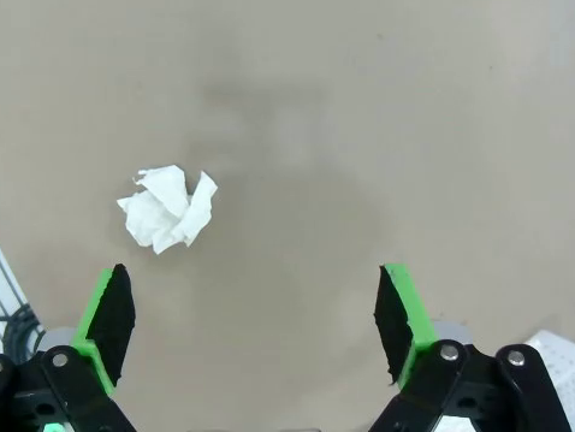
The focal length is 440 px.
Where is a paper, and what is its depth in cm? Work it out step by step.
Pixel: (166, 218)
Endpoints: (138, 243), (185, 182)
Size in the image = √((185 − 138)² + (243 − 182)²) = 77 px
Physical size ≈ 4.9 cm
Depth = focal length × physical size / size in the image = 440 × 4.9 / 77 = 28.0 cm
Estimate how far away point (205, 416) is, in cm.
29.6
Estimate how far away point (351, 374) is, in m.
0.297
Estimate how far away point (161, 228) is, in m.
0.261
